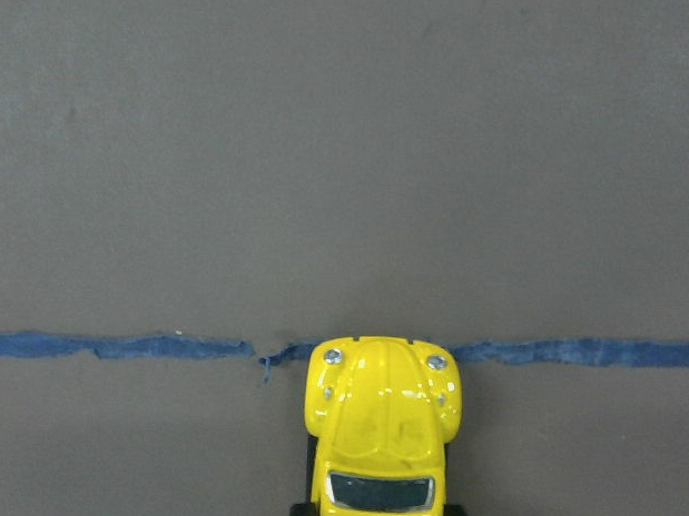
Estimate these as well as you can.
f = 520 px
Operator: Taking 100 mm as the threshold, is pixel (13, 376) beyond it from the camera? (Y/N)
Robot: Y
Operator: From where this photo was taken, how far away is pixel (514, 117)?
Robot: around 175 mm
Operator: Pixel (170, 119) is how far from the camera?
Robot: around 180 mm
Operator: What depth would a depth sensor at the camera report for pixel (646, 387)?
Robot: around 176 mm
Operator: Please determine how far apart pixel (570, 99) and pixel (170, 119) are.
Robot: around 137 mm
Operator: distance from camera to pixel (570, 99)?
Robot: around 174 mm
